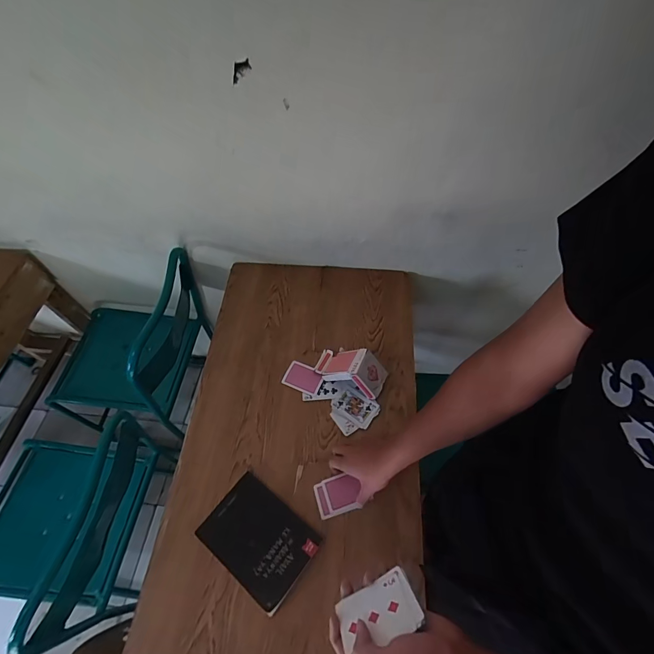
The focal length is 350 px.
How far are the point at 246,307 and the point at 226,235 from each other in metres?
0.191

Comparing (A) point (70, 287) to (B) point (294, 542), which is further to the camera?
(A) point (70, 287)

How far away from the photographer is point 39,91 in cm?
62.2

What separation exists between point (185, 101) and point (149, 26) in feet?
0.364

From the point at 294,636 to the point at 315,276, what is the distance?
0.726 m

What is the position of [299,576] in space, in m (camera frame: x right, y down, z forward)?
(-0.046, 0.421, 0.605)

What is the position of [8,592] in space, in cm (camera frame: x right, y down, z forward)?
(-71.3, 59.2, 80.7)

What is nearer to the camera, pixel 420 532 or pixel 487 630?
pixel 487 630

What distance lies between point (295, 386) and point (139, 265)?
0.599 metres

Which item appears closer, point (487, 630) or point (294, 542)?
point (487, 630)

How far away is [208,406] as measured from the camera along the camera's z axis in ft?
2.506

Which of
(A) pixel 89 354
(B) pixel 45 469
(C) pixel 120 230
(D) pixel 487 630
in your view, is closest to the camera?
(D) pixel 487 630

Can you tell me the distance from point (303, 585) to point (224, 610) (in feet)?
0.438

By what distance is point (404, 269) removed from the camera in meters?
0.946

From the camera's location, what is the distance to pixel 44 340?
147.2 cm

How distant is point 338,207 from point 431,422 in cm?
52.2

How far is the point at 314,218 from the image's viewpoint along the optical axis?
833mm

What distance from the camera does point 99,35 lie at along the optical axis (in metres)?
0.539

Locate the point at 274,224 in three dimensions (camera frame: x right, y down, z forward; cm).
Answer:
(-12.7, -24.9, 85.8)

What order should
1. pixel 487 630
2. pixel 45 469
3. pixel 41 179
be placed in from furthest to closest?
pixel 45 469, pixel 41 179, pixel 487 630

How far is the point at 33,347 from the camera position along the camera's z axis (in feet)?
4.801

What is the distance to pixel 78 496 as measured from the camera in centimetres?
92.0

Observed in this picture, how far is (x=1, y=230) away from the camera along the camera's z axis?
3.097 feet
